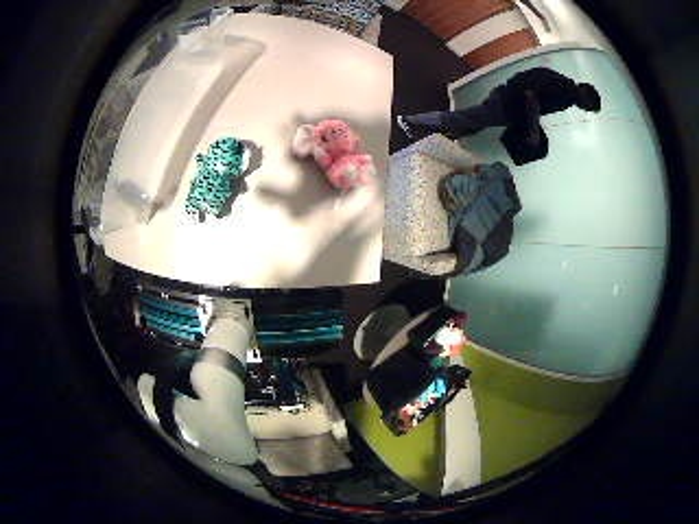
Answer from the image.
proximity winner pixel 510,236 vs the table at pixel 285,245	table at pixel 285,245
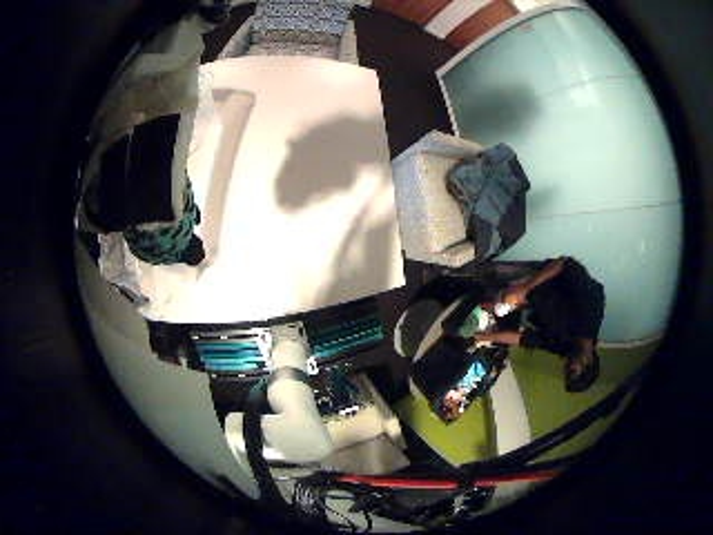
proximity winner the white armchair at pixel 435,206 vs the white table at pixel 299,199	white table
